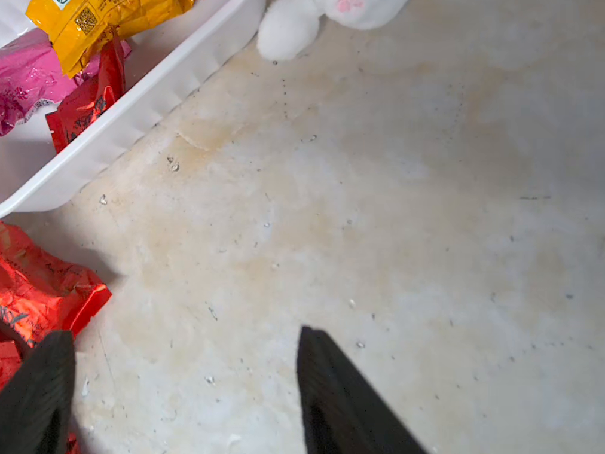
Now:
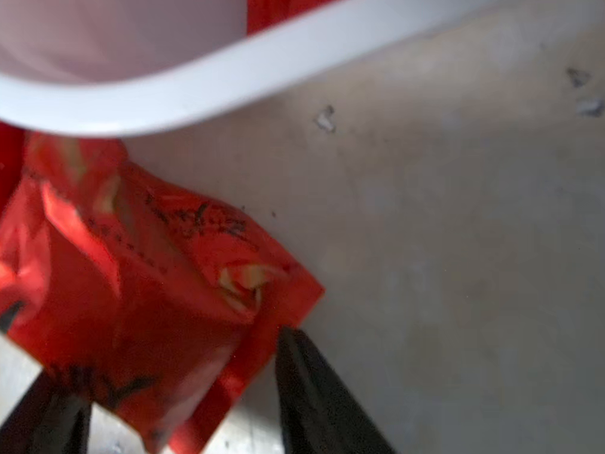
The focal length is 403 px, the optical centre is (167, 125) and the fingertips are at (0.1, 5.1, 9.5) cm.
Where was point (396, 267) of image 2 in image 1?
[133, 246]
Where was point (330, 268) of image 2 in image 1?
[114, 254]
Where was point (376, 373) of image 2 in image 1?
[135, 289]
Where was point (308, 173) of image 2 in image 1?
[101, 222]
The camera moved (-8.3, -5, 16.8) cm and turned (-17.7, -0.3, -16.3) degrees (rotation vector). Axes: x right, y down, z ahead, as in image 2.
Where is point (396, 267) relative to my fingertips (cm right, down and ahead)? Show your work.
Same point in image 1: (133, 246)
Lens distortion: small
Corrected for the turn = (133, 246) rotated by (17.7, 0.3, 16.3) degrees = (122, 106)
Disparity in x = 122 - 396 = -274 px
Pixels from centre = 122 - 167 = -45 px
Depth = (focal length * move right - pixels from centre * move ahead) / disparity = (403 * (-8.3) - (-45) * 16.8) / (-274) = (-3344.9 - (-756)) / (-274) = -2588.9 / (-274) = 9.4 cm
Right of the camera ≈ 5.3 cm
Down from the camera ≈ 3.1 cm
From the fingertips = (right, down, depth) - fingertips = (5.3, 3.1, 9.4) - (0.1, 5.1, 9.5) = (5.2, -2.0, -0.1) cm
Would the fingertips close on that exact spot? no
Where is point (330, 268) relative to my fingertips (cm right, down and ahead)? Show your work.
Same point in image 1: (114, 254)
Lens distortion: small
Corrected for the turn = (114, 254) rotated by (17.7, 0.3, 16.3) degrees = (103, 108)
Disparity in x = 103 - 330 = -227 px
Pixels from centre = 103 - 167 = -64 px
Depth = (focal length * move right - pixels from centre * move ahead) / disparity = (403 * (-8.3) - (-64) * 16.8) / (-227) = (-3344.9 - (-1075.2)) / (-227) = -2269.7 / (-227) = 10.0 cm
Right of the camera ≈ 4.0 cm
Down from the camera ≈ 3.3 cm
From the fingertips = (right, down, depth) - fingertips = (4.0, 3.3, 10.0) - (0.1, 5.1, 9.5) = (3.9, -1.8, 0.5) cm
Would the fingertips close on that exact spot? maybe
